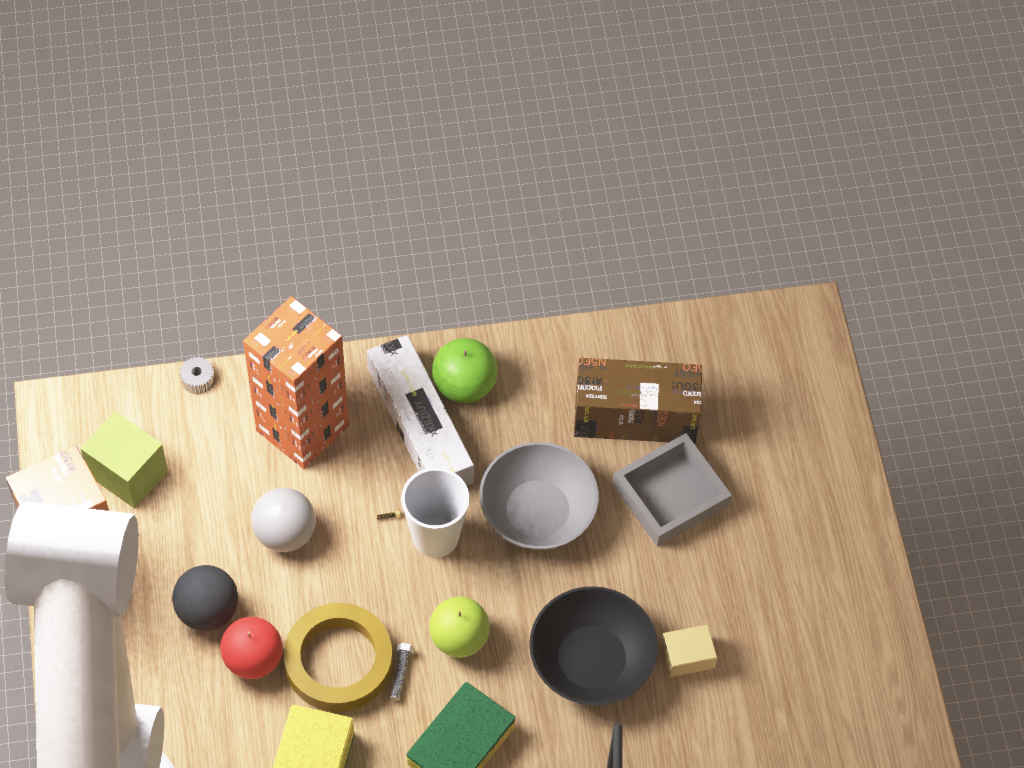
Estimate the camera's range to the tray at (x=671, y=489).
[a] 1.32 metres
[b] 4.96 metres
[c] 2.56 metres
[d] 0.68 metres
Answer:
c
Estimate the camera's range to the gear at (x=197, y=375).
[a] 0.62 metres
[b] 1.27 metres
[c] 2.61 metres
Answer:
c
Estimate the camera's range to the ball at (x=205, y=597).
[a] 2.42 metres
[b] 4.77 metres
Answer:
a
